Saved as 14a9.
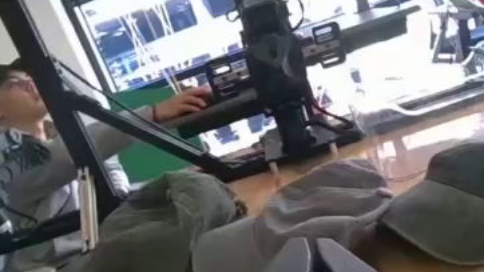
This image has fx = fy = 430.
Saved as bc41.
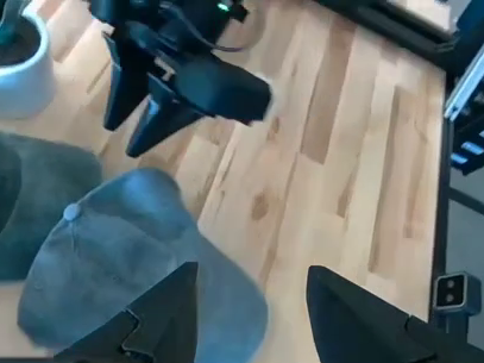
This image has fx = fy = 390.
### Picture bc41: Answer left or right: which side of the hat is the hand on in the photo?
Right

